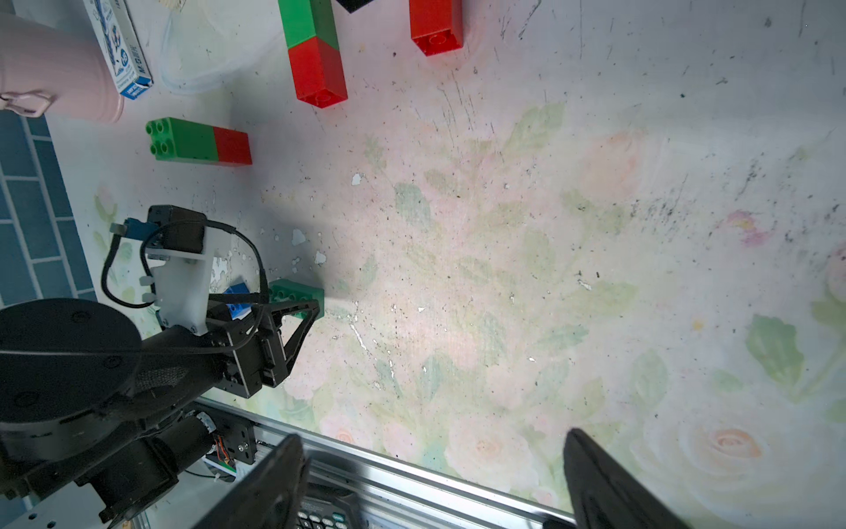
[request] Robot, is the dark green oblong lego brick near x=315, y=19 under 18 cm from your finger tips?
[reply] no
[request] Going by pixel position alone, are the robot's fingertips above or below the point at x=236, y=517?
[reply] above
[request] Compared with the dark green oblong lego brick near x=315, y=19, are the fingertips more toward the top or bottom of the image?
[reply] bottom
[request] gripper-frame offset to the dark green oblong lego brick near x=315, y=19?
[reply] left by 9.7 cm, up by 15.5 cm, forward by 24.9 cm
